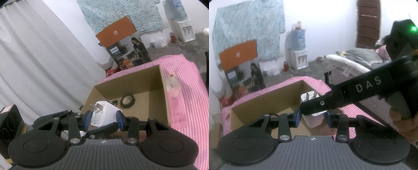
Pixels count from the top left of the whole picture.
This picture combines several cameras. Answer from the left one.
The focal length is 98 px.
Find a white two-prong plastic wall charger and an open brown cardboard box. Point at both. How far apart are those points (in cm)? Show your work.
White two-prong plastic wall charger: pixel (104, 113), depth ≈ 13.4 cm
Open brown cardboard box: pixel (142, 83), depth ≈ 35.9 cm
Difference across the image ≈ 15.9 cm
Depth difference = 35.9 - 13.4 = 22.5 cm
Total distance = sqrt(difference across the image^2 + depth difference^2) = sqrt(15.9^2 + 22.5^2) = 27.6 cm
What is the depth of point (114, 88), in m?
0.424
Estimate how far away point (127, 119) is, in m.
0.097
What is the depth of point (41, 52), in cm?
104.5
